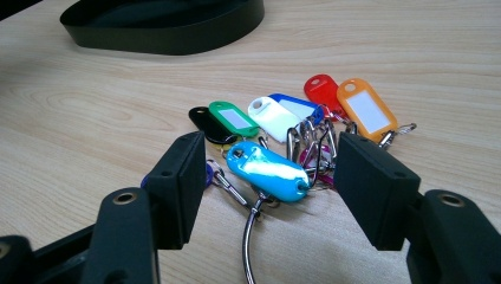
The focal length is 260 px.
**I'd like the distance from the camera to the blue tag.**
0.136 m

**real length of the blue tag?**
0.048 m

**Jaw opening for the blue tag?**
0.021 m

